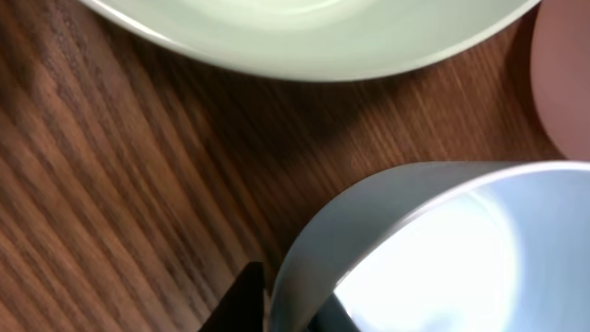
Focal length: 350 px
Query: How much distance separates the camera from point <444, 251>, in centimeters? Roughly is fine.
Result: Roughly 13 centimeters from the viewpoint.
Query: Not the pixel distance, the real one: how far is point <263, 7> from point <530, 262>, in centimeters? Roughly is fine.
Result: Estimated: 13 centimeters.
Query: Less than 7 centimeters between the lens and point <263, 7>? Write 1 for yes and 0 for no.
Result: 0
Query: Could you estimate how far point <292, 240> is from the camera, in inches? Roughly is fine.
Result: 5 inches.
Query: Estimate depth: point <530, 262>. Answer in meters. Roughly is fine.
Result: Its depth is about 0.13 meters.
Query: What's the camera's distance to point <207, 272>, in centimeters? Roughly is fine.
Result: I'd say 11 centimeters.
